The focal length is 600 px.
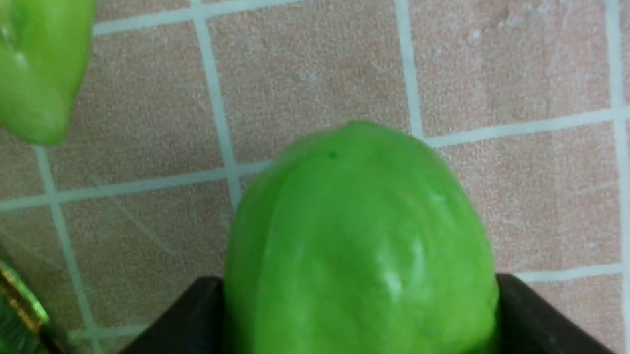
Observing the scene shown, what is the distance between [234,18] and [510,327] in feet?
0.267

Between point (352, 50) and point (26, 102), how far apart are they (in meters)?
0.063

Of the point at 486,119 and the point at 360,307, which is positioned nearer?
the point at 360,307

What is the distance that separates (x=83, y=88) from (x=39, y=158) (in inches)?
0.78

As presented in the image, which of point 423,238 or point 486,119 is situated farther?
point 486,119

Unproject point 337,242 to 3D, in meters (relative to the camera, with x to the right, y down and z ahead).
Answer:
(0.004, 0.010, 0.095)

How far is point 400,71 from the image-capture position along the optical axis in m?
0.127

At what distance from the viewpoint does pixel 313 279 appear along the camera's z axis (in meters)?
0.095

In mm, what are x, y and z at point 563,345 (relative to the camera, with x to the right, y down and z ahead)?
(35, 24, 86)

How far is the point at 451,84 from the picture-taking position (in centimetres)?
12.7

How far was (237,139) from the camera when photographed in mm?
134

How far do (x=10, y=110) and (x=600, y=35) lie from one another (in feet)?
0.368

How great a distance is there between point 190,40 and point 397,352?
78mm

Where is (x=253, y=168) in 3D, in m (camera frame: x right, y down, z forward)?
(-0.014, -0.002, 0.135)

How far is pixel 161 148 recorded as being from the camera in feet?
0.446

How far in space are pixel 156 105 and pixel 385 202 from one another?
0.205ft

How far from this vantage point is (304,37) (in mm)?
127

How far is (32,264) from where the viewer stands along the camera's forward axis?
0.146m

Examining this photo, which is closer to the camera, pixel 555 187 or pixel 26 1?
pixel 26 1

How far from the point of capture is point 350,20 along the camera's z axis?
0.125 metres

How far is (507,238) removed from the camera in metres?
0.135
